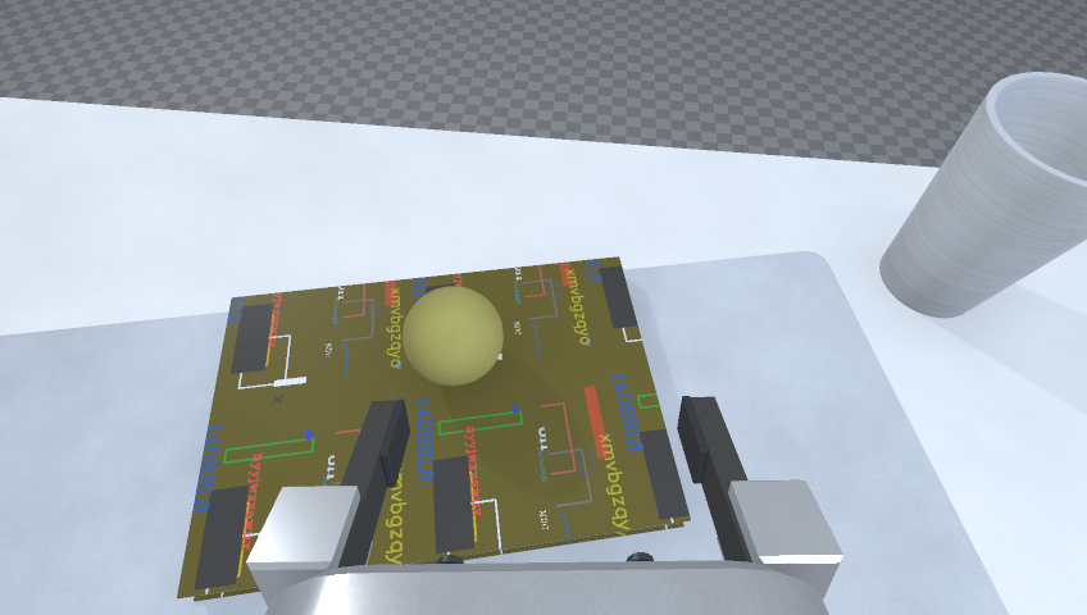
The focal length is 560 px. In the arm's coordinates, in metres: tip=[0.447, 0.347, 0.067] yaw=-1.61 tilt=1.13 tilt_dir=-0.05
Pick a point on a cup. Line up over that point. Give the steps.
Cup: pixel (997, 199)
Spot straight below the gripper: (540, 477)
Offset right in the picture ≈ 0.172 m
Offset up in the picture ≈ 0.085 m
Picture right, in the arm's axes = (cos(yaw), sin(yaw)) = (cos(-1.61), sin(-1.61)) = (-0.039, -0.999)
Picture up, in the arm's axes = (-sin(yaw), cos(yaw)) = (0.999, -0.039)
Move = offset right · picture right + offset up · picture up = 0.172 · (-0.039, -0.999) + 0.085 · (0.999, -0.039) = (0.078, -0.175) m
Target = tip + move = (0.447, 0.347) + (0.078, -0.175) = (0.525, 0.172) m
Distance to move = √(0.078² + (-0.175)²) = 0.192 m
Lined up before moving (within 0.02 m)? 0.192 ≥ 0.02, so no
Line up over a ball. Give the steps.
Ball: pixel (453, 336)
Spot straight below the gripper: (540, 477)
Offset right in the picture ≈ -0.032 m
Offset up in the picture ≈ 0.041 m
Picture right, in the arm's axes = (cos(yaw), sin(yaw)) = (cos(-1.61), sin(-1.61)) = (-0.039, -0.999)
Picture up, in the arm's axes = (-sin(yaw), cos(yaw)) = (0.999, -0.039)
Move = offset right · picture right + offset up · picture up = -0.032 · (-0.039, -0.999) + 0.041 · (0.999, -0.039) = (0.042, 0.030) m
Target = tip + move = (0.447, 0.347) + (0.042, 0.030) = (0.489, 0.377) m
Distance to move = √(0.042² + 0.030²) = 0.052 m
Lined up before moving (within 0.02 m)? 0.052 ≥ 0.02, so no
